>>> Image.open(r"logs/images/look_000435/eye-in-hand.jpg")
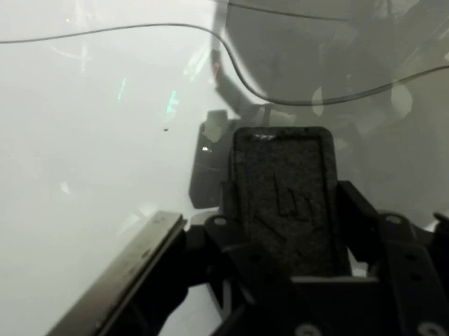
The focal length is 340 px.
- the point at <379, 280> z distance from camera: 3.9 inches.
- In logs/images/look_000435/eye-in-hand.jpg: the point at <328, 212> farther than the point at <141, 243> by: 1.8 inches.
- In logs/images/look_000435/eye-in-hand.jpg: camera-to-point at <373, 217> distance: 5.1 inches.
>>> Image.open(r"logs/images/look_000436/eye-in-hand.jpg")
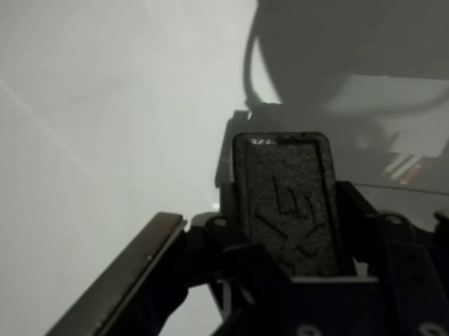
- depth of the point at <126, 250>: 4.2 inches.
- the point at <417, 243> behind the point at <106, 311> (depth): 0.9 inches.
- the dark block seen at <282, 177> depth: 6.3 inches.
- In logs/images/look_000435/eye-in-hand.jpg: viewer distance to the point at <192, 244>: 4.6 inches.
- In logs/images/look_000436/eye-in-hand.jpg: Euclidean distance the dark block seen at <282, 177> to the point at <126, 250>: 3.2 inches.
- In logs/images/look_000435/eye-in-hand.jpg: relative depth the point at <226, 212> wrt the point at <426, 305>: 2.2 inches.
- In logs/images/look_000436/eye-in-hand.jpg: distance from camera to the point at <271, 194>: 6.1 inches.
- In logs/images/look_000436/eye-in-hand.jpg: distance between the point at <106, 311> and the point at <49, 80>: 10.7 inches.
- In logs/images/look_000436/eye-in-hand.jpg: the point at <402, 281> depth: 3.4 inches.
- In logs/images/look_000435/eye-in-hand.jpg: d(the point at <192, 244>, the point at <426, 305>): 2.7 inches.
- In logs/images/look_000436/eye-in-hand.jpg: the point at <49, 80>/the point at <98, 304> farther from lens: The point at <49, 80>.
